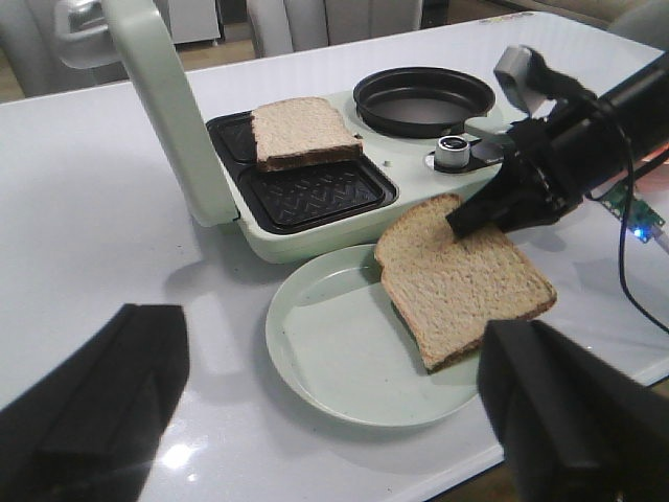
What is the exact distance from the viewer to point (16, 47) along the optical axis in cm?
138.8

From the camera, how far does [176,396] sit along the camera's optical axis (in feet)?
0.329

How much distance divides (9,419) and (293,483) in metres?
0.289

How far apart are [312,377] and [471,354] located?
0.123 meters

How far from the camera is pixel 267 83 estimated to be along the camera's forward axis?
2.774ft

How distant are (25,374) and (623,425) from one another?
0.438 meters

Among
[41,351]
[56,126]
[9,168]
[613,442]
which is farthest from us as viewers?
[56,126]

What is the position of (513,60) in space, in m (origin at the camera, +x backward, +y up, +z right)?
(-0.396, 0.129, 0.137)

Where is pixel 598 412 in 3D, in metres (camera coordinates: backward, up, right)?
(-0.077, -0.028, 0.039)

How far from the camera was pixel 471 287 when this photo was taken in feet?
1.317

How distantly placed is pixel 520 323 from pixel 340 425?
28.6 centimetres

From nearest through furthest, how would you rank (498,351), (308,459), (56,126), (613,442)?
1. (613,442)
2. (498,351)
3. (308,459)
4. (56,126)

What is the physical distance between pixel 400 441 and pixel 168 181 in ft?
1.351

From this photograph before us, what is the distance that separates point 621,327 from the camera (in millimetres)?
421

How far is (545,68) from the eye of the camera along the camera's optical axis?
39.8 centimetres

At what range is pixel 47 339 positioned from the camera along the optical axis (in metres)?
0.426

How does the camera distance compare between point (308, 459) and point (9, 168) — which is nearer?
point (308, 459)

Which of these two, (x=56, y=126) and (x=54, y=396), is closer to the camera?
(x=54, y=396)

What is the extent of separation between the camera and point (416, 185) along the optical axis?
0.484 metres

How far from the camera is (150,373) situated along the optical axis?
0.084 metres

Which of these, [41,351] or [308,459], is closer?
[308,459]

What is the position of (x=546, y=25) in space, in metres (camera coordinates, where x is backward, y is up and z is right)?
(-1.048, 0.410, 0.427)

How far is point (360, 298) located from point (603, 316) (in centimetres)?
20.3
